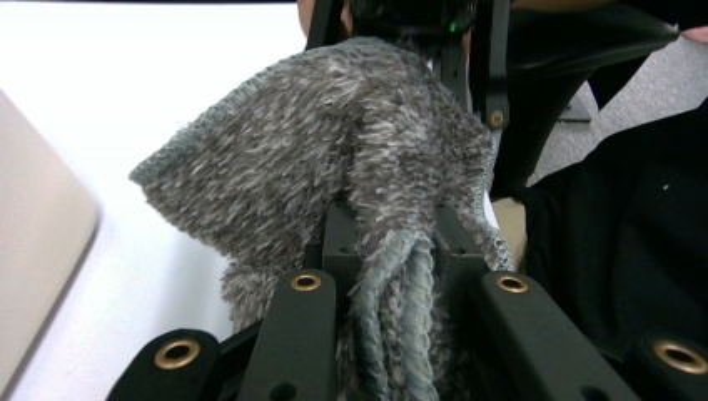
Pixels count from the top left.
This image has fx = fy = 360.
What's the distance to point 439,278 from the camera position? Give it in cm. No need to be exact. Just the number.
8

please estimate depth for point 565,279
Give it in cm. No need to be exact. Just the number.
32

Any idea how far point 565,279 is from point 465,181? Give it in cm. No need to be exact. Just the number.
27

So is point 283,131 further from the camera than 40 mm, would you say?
yes

